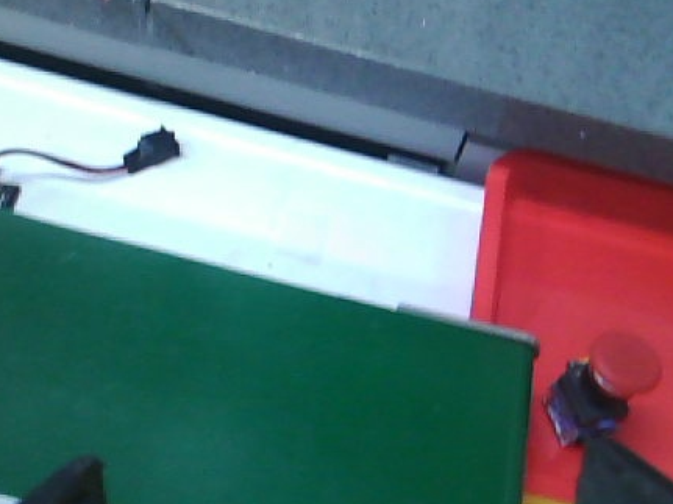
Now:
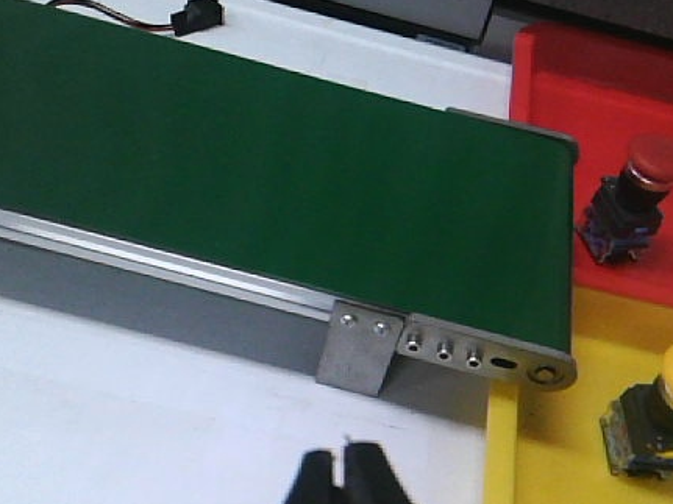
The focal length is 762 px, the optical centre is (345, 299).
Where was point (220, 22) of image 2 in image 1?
[177, 154]
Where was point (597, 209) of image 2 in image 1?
[562, 392]
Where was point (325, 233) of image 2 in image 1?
[257, 480]
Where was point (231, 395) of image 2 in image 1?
out of view
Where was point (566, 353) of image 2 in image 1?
out of view
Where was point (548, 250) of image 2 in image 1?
[495, 488]
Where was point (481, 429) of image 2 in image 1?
out of view
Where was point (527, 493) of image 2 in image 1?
out of view
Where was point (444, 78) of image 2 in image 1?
[414, 210]
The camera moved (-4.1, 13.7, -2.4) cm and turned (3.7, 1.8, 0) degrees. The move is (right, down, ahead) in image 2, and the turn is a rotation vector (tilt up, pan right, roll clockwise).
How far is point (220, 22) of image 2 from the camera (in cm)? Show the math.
Same point in image 1: (177, 154)
Lens distortion: small
With the camera's turn undone = (177, 154) rotated by (-3.7, -1.8, 0) degrees = (154, 204)
Disparity in y = 204 − 22 = 182 px
Pixels from centre = 204 − 299 = -95 px
Depth = (focal length × move down − pixels from centre × move ahead) ÷ disparity = (762 × 13.7 − (-95) × (-2.4)) ÷ 182 = (10439.4 − 228) ÷ 182 = 10211.4 ÷ 182 = 56.1 cm
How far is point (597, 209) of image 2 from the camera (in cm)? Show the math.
Same point in image 1: (562, 392)
Lens distortion: small
With the camera's turn undone = (562, 392) rotated by (-3.7, -1.8, 0) degrees = (538, 441)
Disparity in y = 441 − 209 = 232 px
Pixels from centre = 441 − 299 = 142 px
Depth = (focal length × move down − pixels from centre × move ahead) ÷ disparity = (762 × 13.7 − 142 × (-2.4)) ÷ 232 = (10439.4 − (-340.8)) ÷ 232 = 10780.2 ÷ 232 = 46.5 cm
